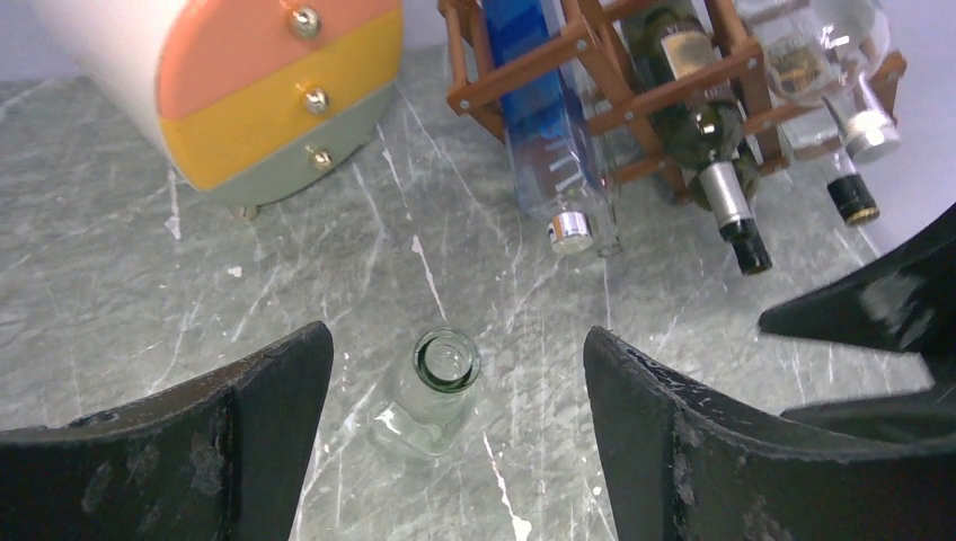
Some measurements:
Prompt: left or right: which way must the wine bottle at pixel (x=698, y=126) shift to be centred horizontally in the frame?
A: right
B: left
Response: B

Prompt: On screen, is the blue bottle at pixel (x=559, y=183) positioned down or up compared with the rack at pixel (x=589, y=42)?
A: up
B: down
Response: B

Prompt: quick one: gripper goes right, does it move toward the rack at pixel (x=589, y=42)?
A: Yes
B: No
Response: A

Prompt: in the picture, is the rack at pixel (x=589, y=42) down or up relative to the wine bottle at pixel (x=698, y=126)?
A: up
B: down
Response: A

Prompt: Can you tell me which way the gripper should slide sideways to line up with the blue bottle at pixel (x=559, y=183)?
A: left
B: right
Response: B

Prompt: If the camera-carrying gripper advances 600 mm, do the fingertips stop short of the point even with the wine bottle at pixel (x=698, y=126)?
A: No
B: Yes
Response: A

